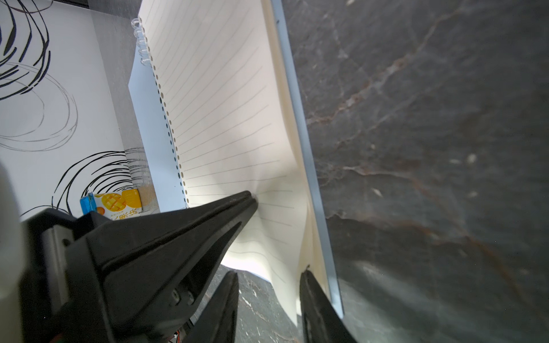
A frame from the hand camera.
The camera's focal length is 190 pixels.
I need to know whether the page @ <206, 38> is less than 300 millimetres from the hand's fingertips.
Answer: Yes.
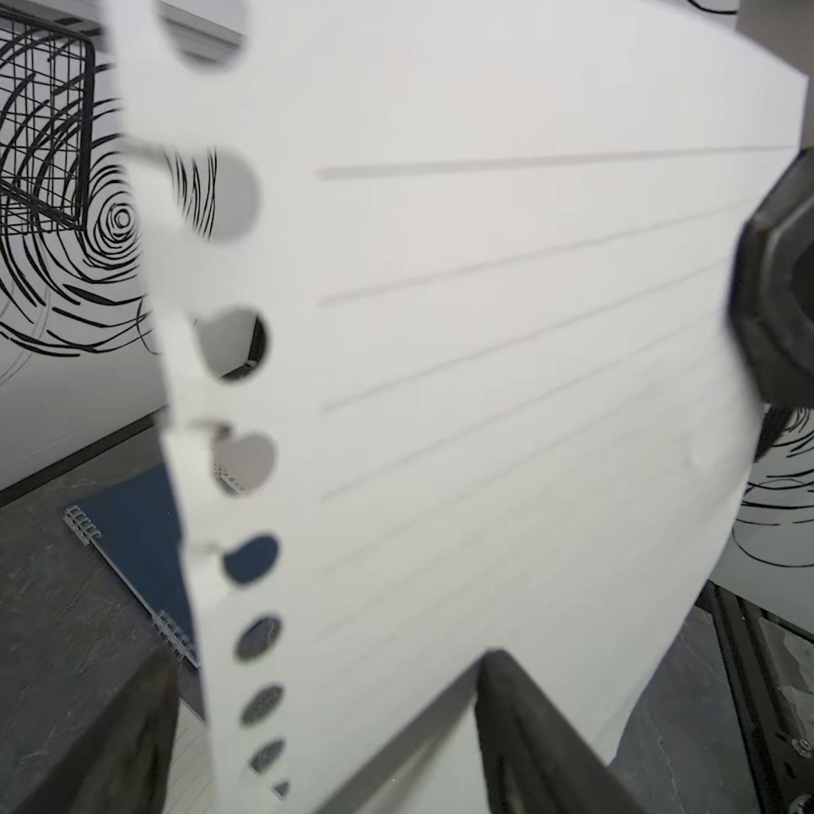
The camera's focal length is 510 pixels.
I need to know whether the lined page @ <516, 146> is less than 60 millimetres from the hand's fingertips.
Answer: No.
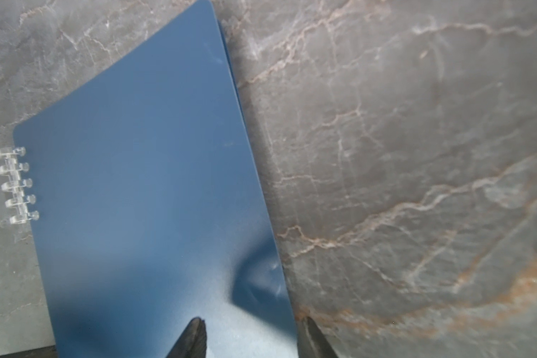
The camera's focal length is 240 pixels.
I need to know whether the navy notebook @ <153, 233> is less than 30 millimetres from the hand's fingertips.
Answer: No.
